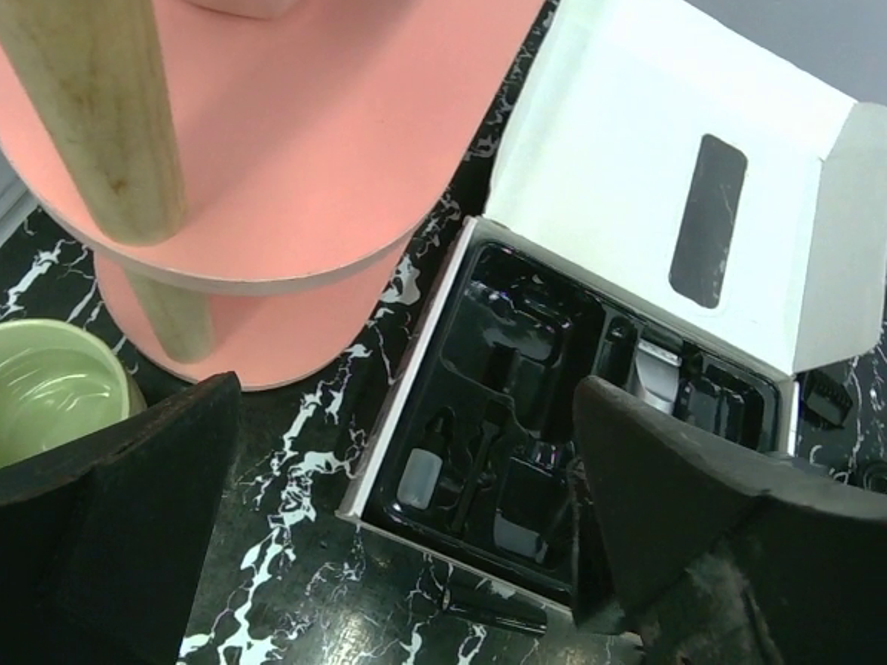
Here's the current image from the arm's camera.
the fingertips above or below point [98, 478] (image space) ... above
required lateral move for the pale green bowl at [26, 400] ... left
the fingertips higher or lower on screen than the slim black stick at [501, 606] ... higher
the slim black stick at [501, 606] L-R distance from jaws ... 5.8 cm right
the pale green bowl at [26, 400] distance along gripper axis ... 8.8 cm
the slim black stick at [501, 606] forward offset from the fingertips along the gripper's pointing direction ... 1.5 cm
